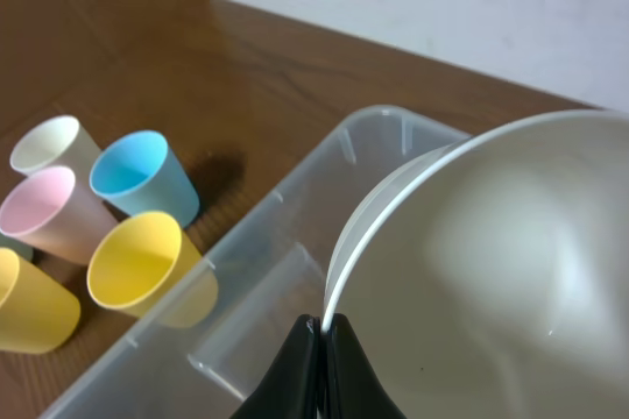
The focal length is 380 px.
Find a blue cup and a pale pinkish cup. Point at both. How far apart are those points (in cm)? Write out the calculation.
Blue cup: pixel (164, 192), depth ~ 33.7 cm
Pale pinkish cup: pixel (54, 214), depth ~ 32.0 cm
Offset across the image ~ 9.1 cm
Depth offset = 33.7 - 32.0 = 1.7 cm
Total distance = sqrt(offset across the image**2 + depth offset**2) = sqrt(9.1**2 + 1.7**2) = 9.3 cm
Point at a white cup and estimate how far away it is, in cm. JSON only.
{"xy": [511, 290], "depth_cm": 13.7}
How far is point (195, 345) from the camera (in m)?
0.201
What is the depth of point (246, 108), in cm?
50.1
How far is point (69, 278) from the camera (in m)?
0.388
